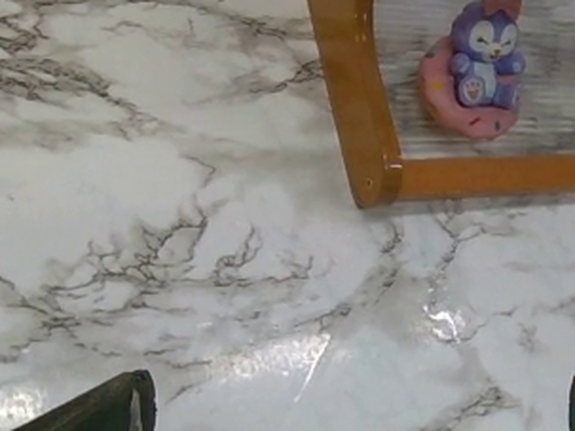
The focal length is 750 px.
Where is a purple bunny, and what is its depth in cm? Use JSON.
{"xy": [484, 35], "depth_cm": 38.3}
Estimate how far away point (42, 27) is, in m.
0.35
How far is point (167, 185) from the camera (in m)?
0.35
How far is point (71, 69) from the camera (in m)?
0.35
